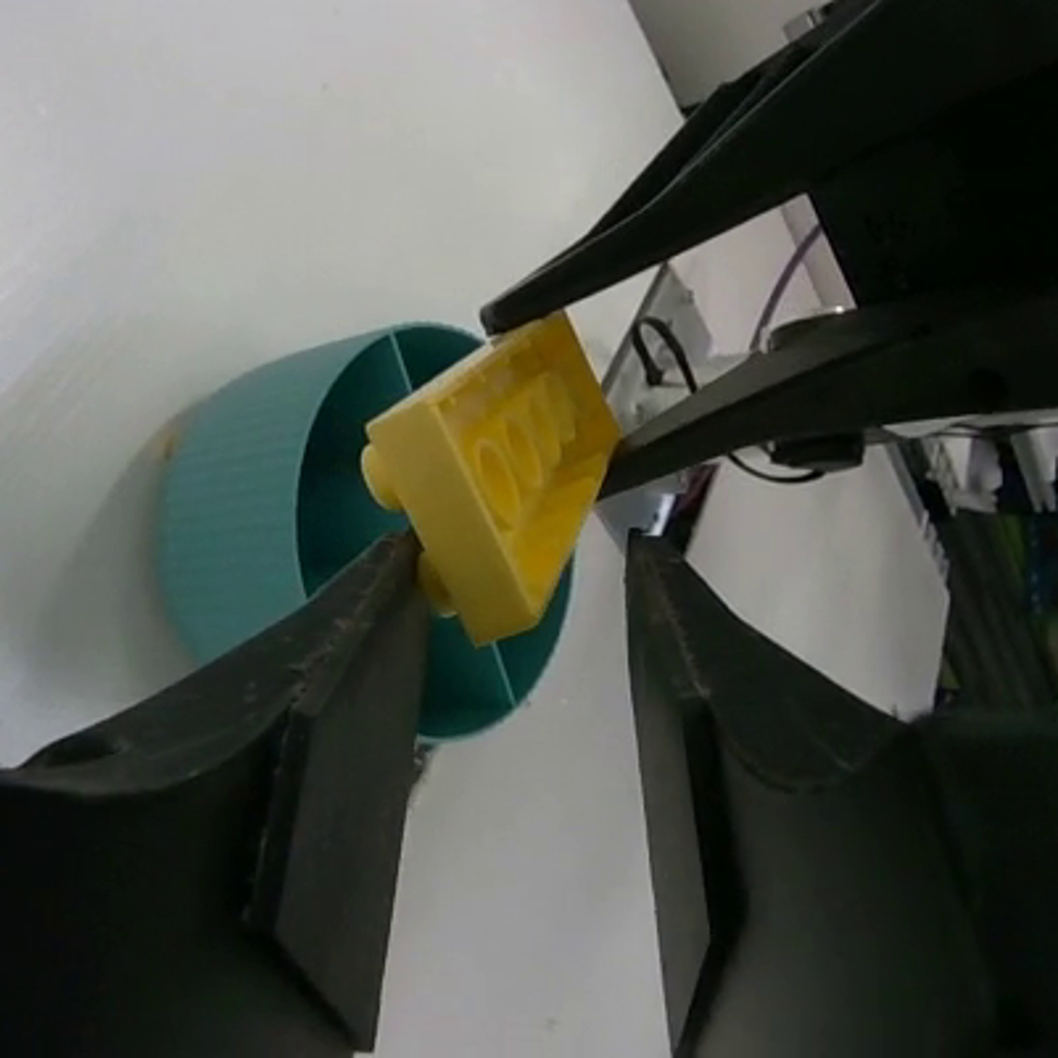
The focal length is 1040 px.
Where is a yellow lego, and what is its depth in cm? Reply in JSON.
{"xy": [492, 452], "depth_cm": 14.3}
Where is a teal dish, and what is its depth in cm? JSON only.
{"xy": [270, 510], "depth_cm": 31.8}
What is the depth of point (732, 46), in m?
0.808
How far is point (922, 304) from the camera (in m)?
0.179
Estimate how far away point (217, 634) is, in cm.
34.2
